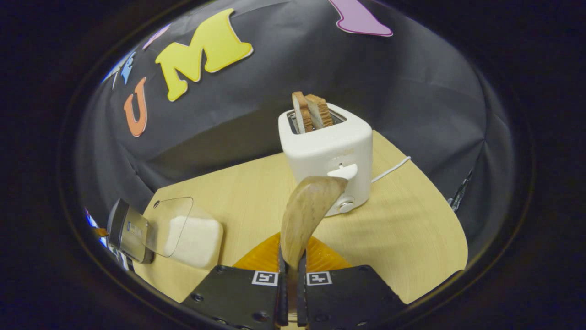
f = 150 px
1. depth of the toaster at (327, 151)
around 162 mm
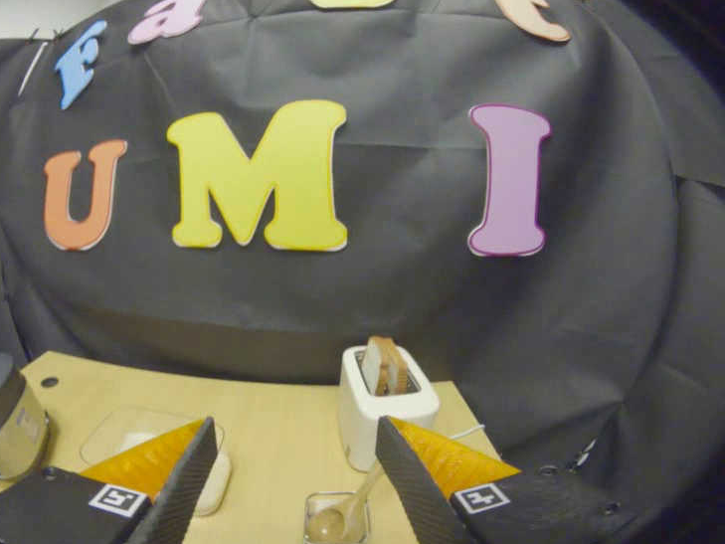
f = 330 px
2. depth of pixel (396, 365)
around 463 mm
